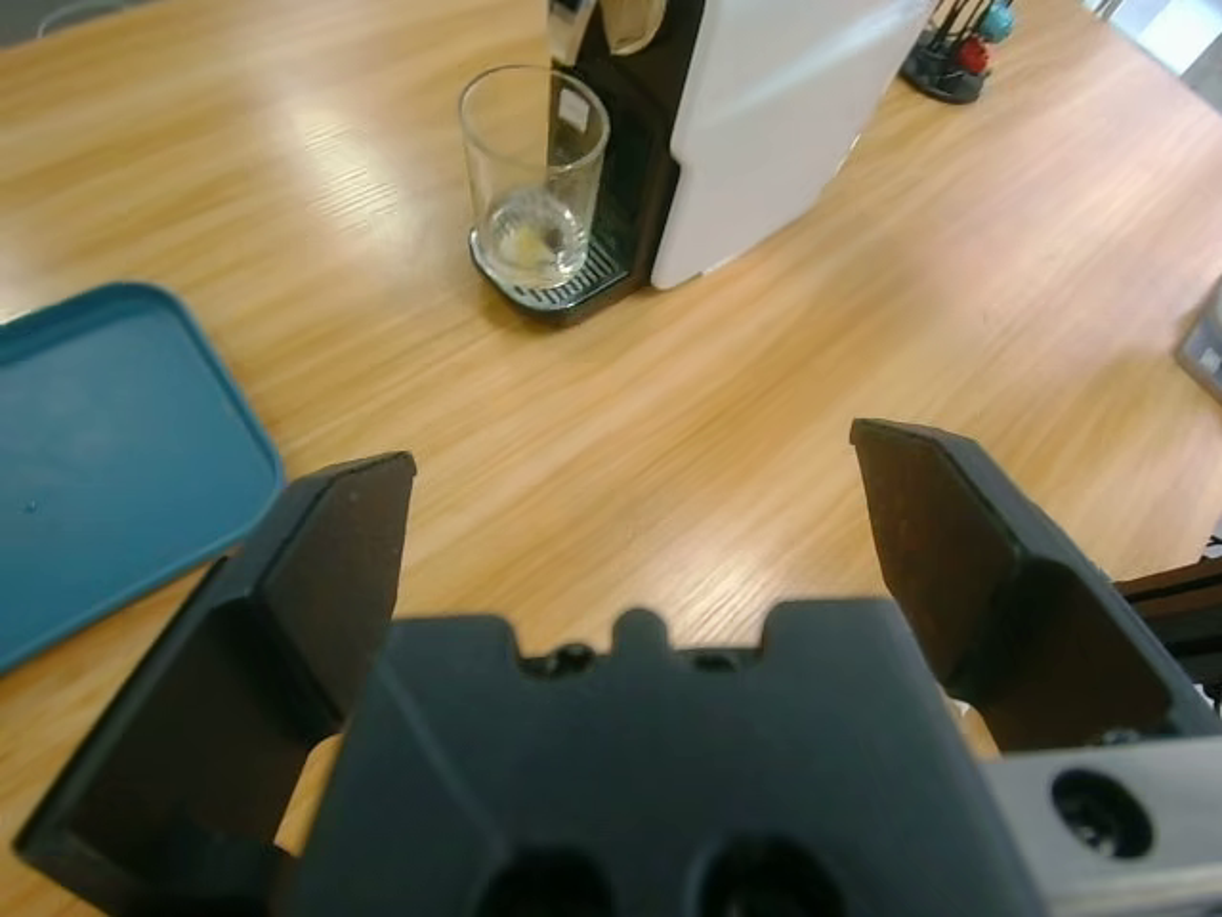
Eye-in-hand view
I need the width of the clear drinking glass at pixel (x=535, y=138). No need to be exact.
0.06 meters
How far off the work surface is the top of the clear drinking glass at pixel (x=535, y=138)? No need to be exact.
0.11 meters
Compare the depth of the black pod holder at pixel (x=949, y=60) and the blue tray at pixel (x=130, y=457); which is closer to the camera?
the blue tray
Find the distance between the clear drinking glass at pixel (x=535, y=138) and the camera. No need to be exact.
0.32 meters
